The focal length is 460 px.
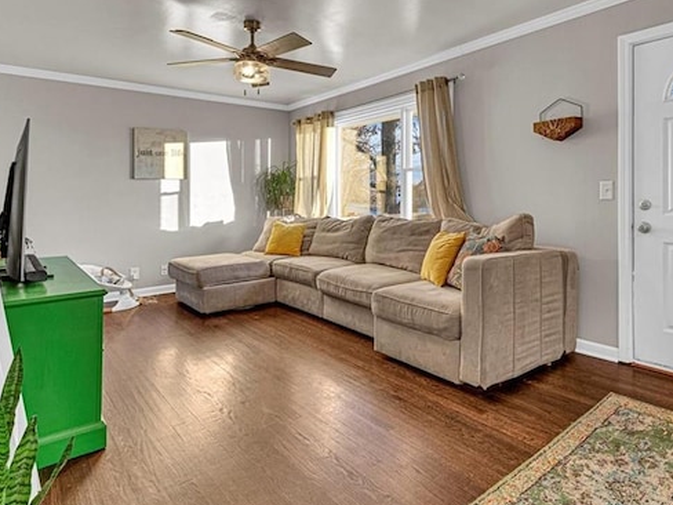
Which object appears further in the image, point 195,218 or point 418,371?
point 195,218

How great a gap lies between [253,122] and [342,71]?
181cm

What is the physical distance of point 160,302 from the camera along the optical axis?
5.01 metres

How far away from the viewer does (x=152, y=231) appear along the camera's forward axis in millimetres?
5424

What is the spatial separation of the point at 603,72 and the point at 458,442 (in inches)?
100

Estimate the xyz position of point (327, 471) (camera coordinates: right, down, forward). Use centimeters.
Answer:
(-3, 88, 188)

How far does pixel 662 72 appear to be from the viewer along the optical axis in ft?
8.96

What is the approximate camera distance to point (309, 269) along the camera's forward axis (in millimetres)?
4215

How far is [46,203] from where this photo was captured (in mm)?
4767

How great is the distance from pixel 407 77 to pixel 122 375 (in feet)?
11.6

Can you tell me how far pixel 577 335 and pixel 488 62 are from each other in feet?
7.28

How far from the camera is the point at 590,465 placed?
1.85m

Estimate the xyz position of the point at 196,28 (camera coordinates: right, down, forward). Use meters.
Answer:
(-1.03, -1.66, 3.47)

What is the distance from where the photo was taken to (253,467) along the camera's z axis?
193 centimetres

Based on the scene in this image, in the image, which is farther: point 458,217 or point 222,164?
point 222,164

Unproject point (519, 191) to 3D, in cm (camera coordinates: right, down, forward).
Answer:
(143, -48, 356)

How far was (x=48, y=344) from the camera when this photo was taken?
196cm

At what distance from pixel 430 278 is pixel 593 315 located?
44.9 inches

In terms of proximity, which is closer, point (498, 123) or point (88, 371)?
point (88, 371)

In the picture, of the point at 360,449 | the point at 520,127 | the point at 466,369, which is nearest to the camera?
the point at 360,449

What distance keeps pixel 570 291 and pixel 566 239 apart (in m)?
0.41

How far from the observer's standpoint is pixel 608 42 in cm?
295

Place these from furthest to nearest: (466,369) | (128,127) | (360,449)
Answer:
(128,127), (466,369), (360,449)
